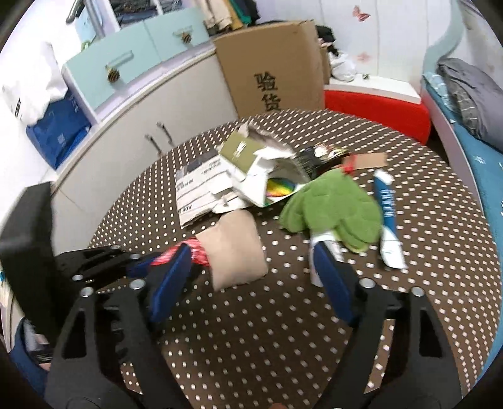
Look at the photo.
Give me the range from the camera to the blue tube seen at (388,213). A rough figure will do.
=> about 14 centimeters
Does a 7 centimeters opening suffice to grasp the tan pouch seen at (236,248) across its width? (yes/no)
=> yes
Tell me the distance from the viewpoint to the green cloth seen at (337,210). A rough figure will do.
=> about 14 centimeters
